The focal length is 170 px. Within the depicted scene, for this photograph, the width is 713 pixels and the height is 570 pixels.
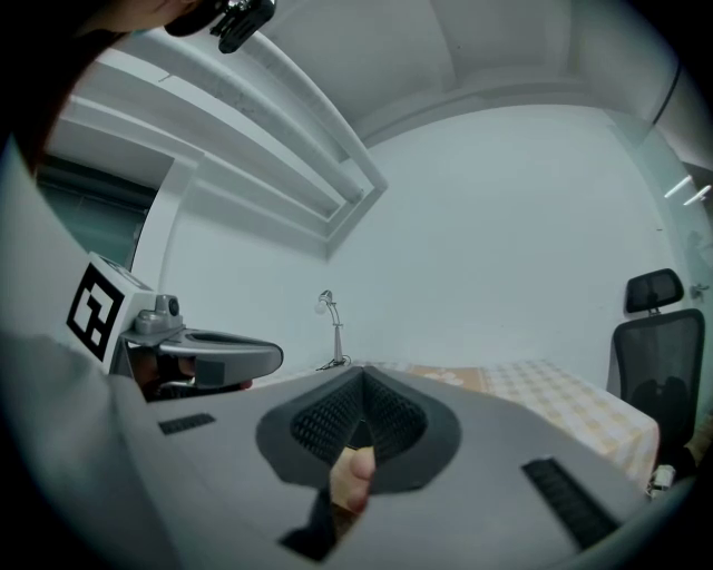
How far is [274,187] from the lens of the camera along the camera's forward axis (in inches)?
35.82

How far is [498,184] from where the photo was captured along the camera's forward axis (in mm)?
681

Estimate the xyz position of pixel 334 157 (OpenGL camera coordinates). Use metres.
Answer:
(-0.249, 1.181, -1.333)

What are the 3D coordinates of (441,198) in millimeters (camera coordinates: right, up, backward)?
(459, 490, -846)

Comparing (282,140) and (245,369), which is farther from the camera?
(282,140)

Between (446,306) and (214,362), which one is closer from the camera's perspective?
(214,362)

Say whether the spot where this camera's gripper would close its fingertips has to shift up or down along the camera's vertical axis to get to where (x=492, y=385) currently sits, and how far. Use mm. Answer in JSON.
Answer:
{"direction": "down", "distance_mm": 297}

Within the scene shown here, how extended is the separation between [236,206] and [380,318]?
0.988 meters

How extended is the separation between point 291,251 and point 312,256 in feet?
0.565

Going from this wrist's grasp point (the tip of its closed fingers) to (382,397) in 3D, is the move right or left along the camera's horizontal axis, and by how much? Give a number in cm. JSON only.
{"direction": "right", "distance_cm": 1.8}

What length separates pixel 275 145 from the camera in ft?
2.658

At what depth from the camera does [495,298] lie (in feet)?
2.143

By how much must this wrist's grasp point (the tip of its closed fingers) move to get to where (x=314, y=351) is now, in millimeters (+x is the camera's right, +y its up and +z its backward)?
(-284, -364, -873)

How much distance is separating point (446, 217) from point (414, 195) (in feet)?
0.831

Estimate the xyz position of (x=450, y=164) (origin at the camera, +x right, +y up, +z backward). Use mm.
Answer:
(550, 743, -834)

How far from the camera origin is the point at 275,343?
782 millimetres

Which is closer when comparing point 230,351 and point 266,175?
point 230,351

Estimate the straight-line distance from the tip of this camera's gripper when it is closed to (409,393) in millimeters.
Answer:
48

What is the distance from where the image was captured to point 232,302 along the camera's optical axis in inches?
25.13

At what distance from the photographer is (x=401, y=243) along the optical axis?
94.1 cm

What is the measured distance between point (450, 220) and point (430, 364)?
0.756m

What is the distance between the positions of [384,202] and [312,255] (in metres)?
0.610

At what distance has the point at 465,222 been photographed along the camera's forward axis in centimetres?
76.7

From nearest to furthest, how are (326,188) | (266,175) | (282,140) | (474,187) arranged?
(282,140), (474,187), (266,175), (326,188)

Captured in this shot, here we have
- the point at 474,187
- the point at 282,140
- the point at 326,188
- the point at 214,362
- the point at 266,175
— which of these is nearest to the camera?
the point at 214,362

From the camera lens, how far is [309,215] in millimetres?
1150

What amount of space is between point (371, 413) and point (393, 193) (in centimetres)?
116.9
